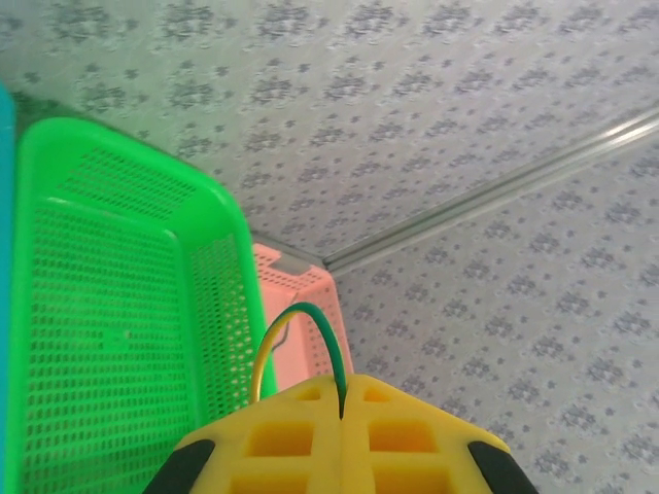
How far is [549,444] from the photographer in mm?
663

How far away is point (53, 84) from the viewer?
15.22 inches

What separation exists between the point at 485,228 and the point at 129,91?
2.139ft

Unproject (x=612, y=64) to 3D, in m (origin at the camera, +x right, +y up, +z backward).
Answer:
(0.384, 0.254, -0.552)

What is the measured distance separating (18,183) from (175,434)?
29.3 centimetres

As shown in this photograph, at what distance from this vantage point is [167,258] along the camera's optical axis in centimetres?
52.4

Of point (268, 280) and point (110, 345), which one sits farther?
point (268, 280)

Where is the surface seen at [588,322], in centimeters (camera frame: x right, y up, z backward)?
(42.7, -12.6, -67.3)

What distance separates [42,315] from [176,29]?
292mm

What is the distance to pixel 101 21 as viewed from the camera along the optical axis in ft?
1.130

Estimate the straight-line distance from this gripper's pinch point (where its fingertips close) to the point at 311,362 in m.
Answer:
0.617

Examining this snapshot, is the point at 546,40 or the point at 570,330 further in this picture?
the point at 570,330

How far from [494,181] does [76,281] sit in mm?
700

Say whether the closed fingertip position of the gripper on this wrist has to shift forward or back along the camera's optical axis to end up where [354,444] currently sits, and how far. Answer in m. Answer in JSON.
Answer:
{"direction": "back", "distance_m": 0.030}

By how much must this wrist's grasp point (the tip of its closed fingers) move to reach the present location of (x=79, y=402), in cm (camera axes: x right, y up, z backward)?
(-23.5, -10.8, -27.4)

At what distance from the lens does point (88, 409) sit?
0.373m

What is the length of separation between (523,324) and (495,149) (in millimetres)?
315

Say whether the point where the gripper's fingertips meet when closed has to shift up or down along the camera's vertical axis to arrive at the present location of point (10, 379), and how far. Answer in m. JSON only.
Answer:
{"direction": "down", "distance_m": 0.048}

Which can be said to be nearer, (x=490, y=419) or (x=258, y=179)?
(x=258, y=179)

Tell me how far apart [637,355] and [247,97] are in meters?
0.691

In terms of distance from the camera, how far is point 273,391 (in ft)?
1.497

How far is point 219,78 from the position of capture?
0.427 meters

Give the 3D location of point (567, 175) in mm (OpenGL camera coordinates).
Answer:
(432, 134, -741)

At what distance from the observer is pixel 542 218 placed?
0.748 meters

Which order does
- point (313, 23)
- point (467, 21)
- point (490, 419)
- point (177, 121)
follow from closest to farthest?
point (313, 23) → point (467, 21) → point (177, 121) → point (490, 419)

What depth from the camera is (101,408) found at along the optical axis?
38.4 cm

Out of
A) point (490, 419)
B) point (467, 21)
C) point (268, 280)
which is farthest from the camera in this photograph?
point (490, 419)
